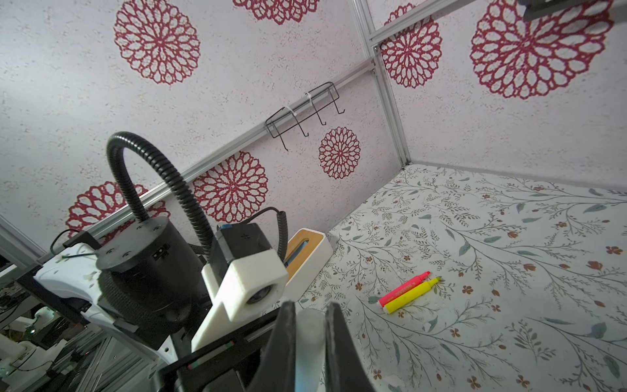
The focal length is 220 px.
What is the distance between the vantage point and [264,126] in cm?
61.6

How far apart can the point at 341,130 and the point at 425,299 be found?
1.720ft

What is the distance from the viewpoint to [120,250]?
169 millimetres

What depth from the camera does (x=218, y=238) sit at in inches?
5.33

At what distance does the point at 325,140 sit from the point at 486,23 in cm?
45.9

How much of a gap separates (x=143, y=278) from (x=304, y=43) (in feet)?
2.218

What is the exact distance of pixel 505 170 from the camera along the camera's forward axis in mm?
595

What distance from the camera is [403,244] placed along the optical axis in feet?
1.763

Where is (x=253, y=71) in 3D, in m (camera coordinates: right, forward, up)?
(-0.160, 0.602, 0.308)

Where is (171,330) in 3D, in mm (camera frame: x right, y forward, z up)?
(-115, 180, -108)

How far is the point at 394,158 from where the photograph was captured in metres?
0.874

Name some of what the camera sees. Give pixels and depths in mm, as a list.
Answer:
- frosted cap [305, 346]: 86 mm
- yellow pen [412, 296]: 419 mm

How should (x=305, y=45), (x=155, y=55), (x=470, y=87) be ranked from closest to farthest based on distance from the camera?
(x=155, y=55) → (x=470, y=87) → (x=305, y=45)

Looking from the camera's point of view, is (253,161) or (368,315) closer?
(368,315)

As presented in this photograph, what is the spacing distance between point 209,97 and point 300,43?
0.302 meters

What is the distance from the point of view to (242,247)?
0.434 feet

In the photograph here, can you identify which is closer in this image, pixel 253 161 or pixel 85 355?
pixel 253 161

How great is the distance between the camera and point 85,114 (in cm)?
48.2
